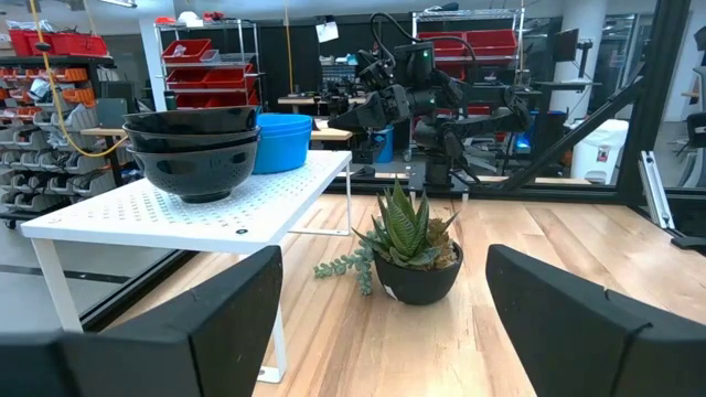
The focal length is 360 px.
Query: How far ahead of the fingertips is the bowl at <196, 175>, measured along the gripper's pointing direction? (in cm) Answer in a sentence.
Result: The approach depth from the fingertips to the bowl at <196, 175> is about 19.7 cm.
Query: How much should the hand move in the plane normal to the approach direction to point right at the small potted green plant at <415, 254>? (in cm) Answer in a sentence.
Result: To line the gripper up with the small potted green plant at <415, 254> in its own frame, it should move 5.2 cm to the right and 12.5 cm down.
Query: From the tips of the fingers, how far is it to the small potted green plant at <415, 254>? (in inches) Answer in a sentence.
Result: The small potted green plant at <415, 254> lies roughly 10.9 in from the fingertips.
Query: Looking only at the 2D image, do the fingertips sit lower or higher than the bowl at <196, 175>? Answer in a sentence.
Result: The fingertips are lower in the 2D image.
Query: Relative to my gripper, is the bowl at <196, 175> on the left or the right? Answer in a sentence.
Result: With respect to the fingers, the bowl at <196, 175> is located on the left.
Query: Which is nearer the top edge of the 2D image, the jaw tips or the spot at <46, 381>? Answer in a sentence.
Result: The jaw tips are nearer the top of the 2D image than the spot at <46, 381>.
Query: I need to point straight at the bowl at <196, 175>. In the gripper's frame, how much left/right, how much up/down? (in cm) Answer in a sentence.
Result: The in-plane displacement from the gripper axis to the bowl at <196, 175> amounts to 14.7 cm to the left and 2.7 cm down.
